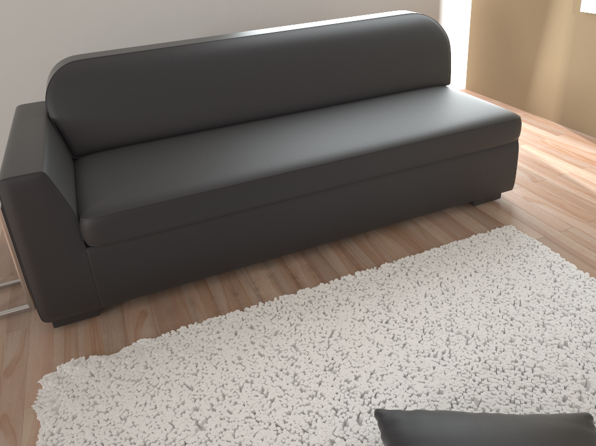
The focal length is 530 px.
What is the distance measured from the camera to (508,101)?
3.89 metres

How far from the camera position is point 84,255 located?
1950 mm

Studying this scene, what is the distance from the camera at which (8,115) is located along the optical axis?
3.09 metres

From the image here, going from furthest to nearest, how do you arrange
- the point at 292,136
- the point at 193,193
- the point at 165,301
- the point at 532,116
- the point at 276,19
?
1. the point at 532,116
2. the point at 276,19
3. the point at 292,136
4. the point at 165,301
5. the point at 193,193

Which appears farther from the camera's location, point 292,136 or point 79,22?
point 79,22

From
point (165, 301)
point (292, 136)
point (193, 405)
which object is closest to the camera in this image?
point (193, 405)

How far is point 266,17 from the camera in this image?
3.39m

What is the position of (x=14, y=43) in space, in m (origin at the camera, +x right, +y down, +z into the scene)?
(-1.61, -1.01, 2.92)

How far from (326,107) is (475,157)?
0.76 m

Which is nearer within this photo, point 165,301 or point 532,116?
point 165,301

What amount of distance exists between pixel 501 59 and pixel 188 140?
2608mm

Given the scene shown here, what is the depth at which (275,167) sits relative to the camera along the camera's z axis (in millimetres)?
2096

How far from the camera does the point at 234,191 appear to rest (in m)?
2.03

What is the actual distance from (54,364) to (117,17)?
2.06 meters

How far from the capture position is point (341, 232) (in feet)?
7.75

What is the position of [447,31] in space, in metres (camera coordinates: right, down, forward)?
(1.15, -1.48, 3.97)

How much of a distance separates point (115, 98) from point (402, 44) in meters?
1.50

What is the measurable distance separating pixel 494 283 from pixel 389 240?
1.70 ft

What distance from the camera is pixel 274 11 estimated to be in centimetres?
339

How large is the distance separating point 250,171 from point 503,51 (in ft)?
8.63

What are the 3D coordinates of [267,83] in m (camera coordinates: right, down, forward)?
(-0.15, -0.68, 2.54)

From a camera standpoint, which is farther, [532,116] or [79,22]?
[532,116]

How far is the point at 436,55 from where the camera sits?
284cm
